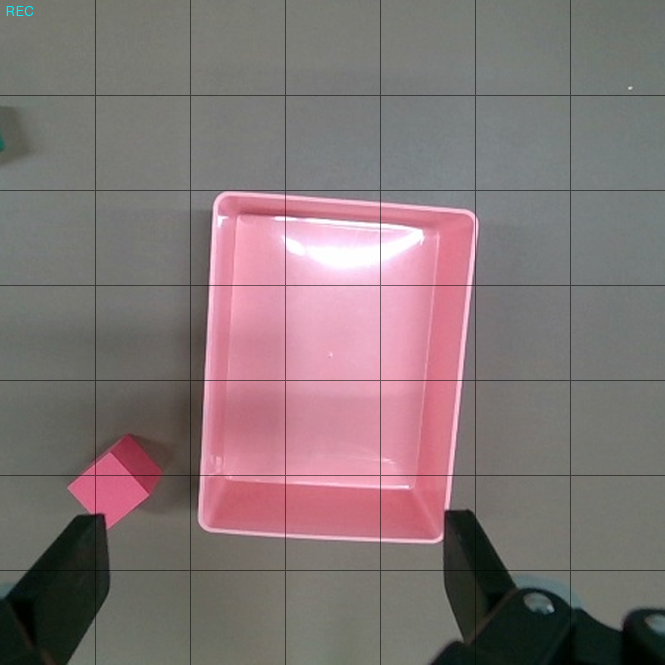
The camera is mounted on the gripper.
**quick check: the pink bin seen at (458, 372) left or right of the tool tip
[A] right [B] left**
[A]

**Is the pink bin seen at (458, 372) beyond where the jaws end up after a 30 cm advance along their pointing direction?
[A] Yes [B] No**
[A]

